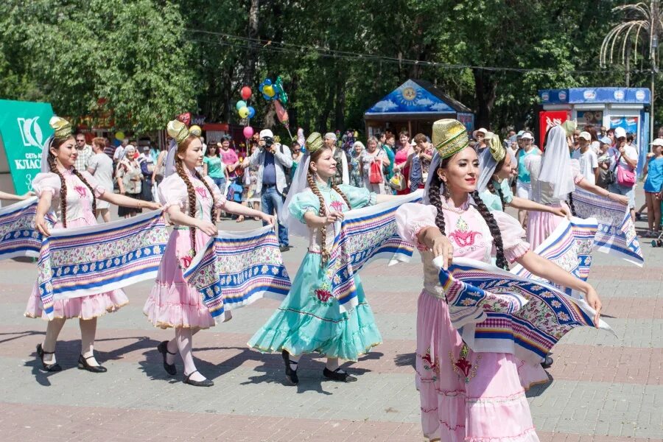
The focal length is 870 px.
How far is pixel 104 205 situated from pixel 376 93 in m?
20.3

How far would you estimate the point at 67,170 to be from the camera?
6945mm

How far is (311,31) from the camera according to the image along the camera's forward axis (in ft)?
114

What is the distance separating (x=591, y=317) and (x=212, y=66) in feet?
98.1

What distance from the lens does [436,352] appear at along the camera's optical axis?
4.07 metres

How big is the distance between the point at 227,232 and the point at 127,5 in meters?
24.5

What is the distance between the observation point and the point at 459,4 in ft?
94.2

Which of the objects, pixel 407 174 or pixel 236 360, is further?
pixel 407 174

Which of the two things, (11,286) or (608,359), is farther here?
(11,286)

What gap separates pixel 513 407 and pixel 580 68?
30.3m

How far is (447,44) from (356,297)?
25330mm

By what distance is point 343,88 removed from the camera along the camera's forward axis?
119 feet

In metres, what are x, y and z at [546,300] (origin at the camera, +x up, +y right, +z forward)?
(-0.34, 0.92, 3.71)

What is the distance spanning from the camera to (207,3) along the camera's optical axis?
3206 cm

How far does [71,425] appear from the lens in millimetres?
5648

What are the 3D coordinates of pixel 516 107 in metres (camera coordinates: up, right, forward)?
(4.67, 7.62, 35.84)

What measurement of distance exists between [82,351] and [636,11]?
33613 millimetres

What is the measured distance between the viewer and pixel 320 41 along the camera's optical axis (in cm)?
3509

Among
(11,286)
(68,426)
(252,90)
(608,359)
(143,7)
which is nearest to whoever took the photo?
(68,426)

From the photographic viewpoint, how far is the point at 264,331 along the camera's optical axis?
6.46 m

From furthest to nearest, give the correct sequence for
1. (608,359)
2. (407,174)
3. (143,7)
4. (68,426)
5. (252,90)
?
(252,90)
(143,7)
(407,174)
(608,359)
(68,426)

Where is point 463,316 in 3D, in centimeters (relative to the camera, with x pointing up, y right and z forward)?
(-40, 56, 366)

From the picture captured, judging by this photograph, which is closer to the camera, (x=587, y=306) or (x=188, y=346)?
(x=587, y=306)
